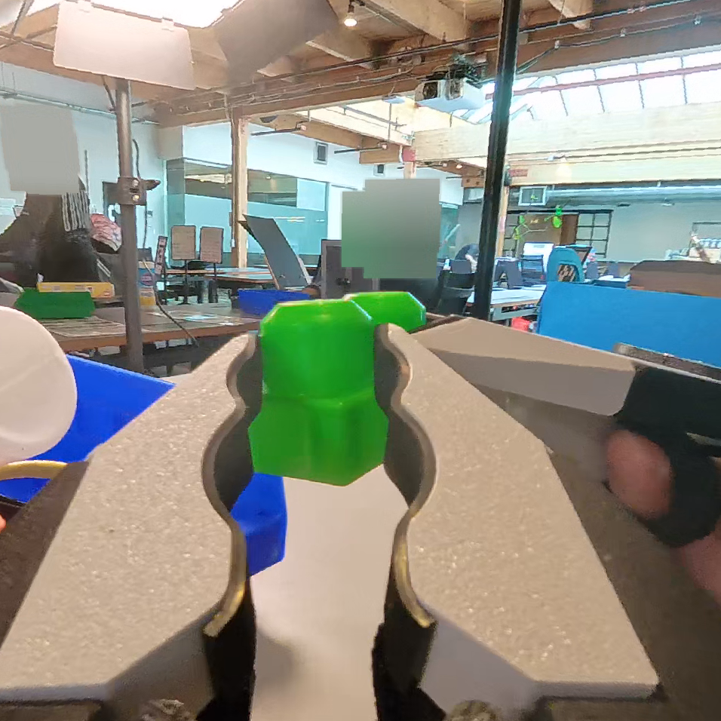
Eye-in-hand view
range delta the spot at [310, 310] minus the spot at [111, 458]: 4.6 centimeters.
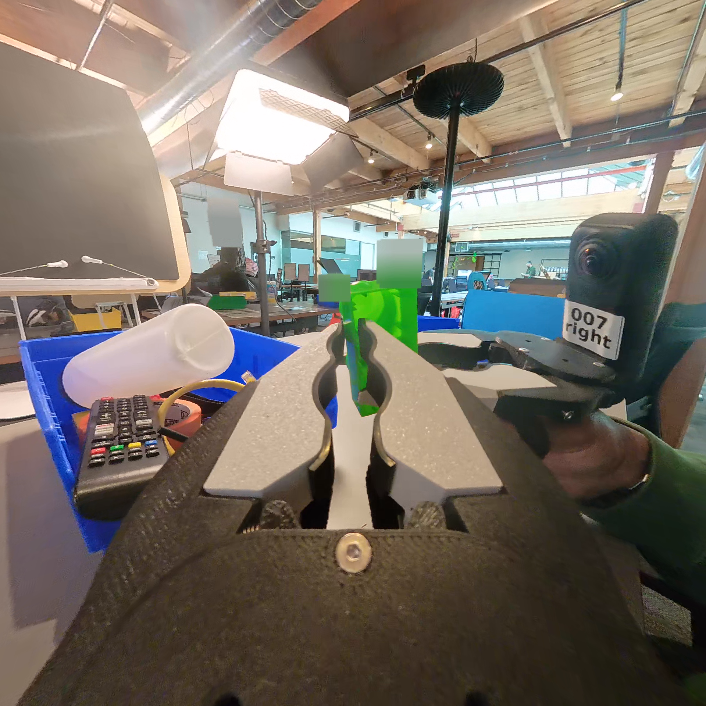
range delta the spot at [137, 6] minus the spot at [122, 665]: 239.1 centimeters.
